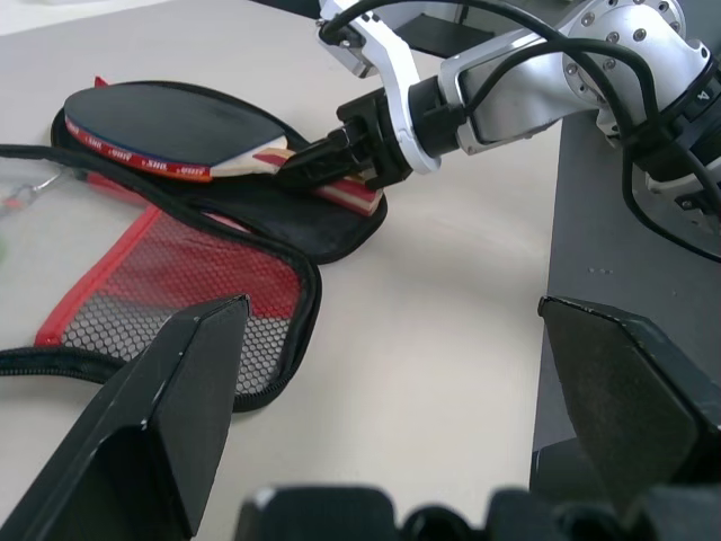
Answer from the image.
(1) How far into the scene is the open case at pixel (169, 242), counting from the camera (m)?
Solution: approximately 0.264 m
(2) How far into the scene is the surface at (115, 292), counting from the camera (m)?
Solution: approximately 0.233 m
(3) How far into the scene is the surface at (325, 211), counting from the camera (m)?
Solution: approximately 0.318 m
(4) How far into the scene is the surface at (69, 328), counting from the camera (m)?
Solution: approximately 0.210 m
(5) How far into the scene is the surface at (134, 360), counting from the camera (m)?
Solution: approximately 0.069 m
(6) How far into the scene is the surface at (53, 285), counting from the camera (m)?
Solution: approximately 0.236 m
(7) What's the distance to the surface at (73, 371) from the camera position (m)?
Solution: approximately 0.195 m
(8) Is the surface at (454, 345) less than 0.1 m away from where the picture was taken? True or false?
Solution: false
